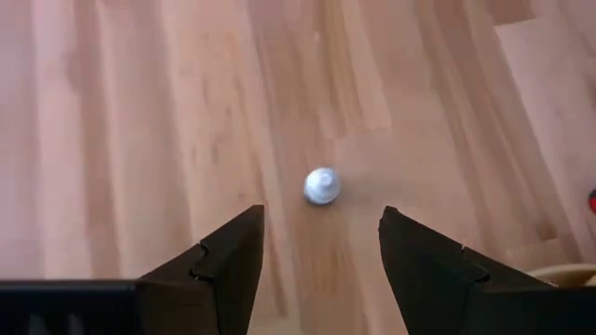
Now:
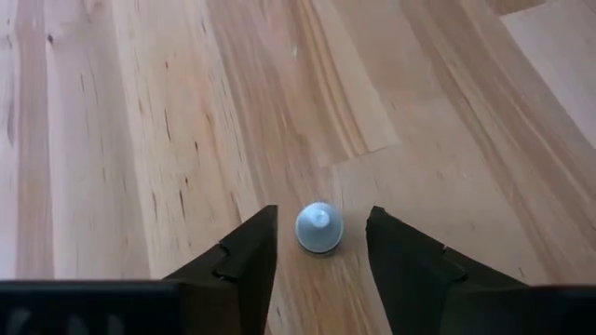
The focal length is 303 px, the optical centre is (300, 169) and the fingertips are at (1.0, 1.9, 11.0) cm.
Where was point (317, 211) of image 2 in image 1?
[322, 174]
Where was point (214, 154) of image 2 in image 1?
[243, 119]
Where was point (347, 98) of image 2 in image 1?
[355, 83]
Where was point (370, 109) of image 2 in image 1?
[372, 95]
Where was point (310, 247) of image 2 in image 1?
[313, 200]
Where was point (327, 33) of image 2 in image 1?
[346, 23]
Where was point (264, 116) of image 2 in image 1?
[286, 92]
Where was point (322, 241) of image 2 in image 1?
[324, 195]
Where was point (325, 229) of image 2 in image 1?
[327, 187]
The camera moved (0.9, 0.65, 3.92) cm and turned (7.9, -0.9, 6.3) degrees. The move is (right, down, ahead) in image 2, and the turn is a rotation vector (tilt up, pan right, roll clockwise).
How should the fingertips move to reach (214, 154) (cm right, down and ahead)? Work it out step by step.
Match in image 1: (243, 119)
Lens distortion: small
With the camera's turn undone = (243, 119) rotated by (-7.9, 0.9, -6.3) degrees = (246, 167)
Parallax in x = 246 − 214 = 32 px
Pixels from centre = 246 − 300 = -54 px
Depth = (focal length × move right − pixels from centre × move ahead) / parallax = (303 × 0.9 − (-54) × 3.92) / 32 = (272.7 − (-211.68)) / 32 = 484.38 / 32 = 15.1 cm
Right of the camera = (x − centre x) × depth / focal length = (214 − 300) × 15.1 / 303 = -4.3 cm
Down from the camera = (y − centre y) × depth / focal length = (154 − 169) × 15.1 / 303 = -0.7 cm
Offset = (right, down, depth) − fingertips = (-4.3, -0.7, 15.1) − (1.0, 1.9, 11.0) = (-5.3, -2.6, 4.1) cm
Is that point where the fingertips would close? no
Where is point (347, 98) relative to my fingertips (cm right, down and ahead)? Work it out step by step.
Match in image 1: (355, 83)
Lens distortion: small
With the camera's turn undone = (355, 83) rotated by (-7.9, 0.9, -6.3) degrees = (351, 121)
Parallax in y = 121 − 98 = 23 px
Pixels from centre = 121 − 169 = -48 px
Depth = (focal length × move down − pixels from centre × move ahead) / parallax = (303 × 0.65 − (-48) × 3.92) / 23 = (196.95 − (-188.16)) / 23 = 385.11 / 23 = 16.7 cm
Right of the camera = (x − centre x) × depth / focal length = (347 − 300) × 16.7 / 303 = 2.6 cm
Down from the camera = (y − centre y) × depth / focal length = (98 − 169) × 16.7 / 303 = -3.9 cm
Offset = (right, down, depth) − fingertips = (2.6, -3.9, 16.7) − (1.0, 1.9, 11.0) = (1.6, -5.8, 5.7) cm
Is that point where the fingertips would close? no
